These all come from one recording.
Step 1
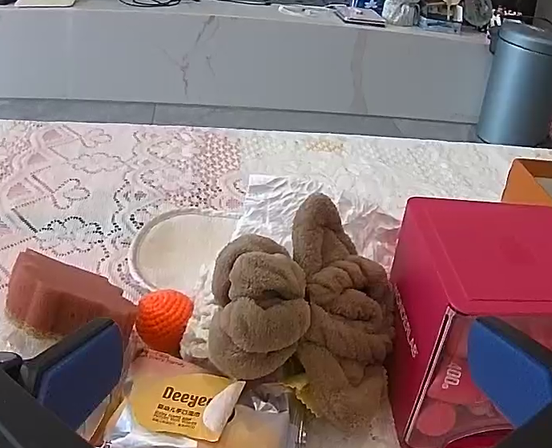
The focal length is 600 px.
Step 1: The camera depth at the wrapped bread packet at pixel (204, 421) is 29.4 centimeters.
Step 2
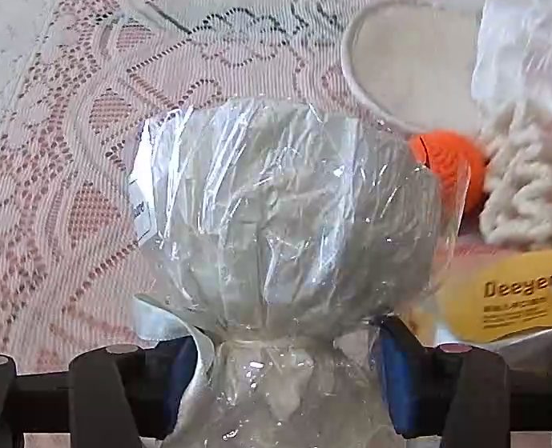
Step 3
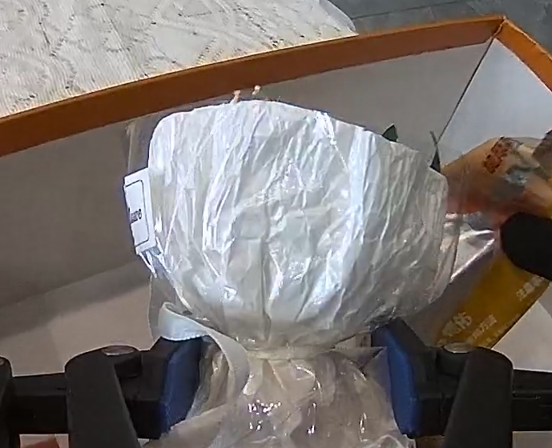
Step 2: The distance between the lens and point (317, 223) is 11.1 centimeters.
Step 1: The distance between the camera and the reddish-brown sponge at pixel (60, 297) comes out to 30.5 centimeters.
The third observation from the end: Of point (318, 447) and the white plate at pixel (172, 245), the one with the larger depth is the white plate at pixel (172, 245).
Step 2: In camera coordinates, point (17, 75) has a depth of 33.3 centimeters.
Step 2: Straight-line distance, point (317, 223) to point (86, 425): 5.5 centimeters.
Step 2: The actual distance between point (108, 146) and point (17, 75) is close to 9.2 centimeters.
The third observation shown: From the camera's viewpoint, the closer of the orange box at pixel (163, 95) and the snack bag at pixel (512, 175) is the snack bag.
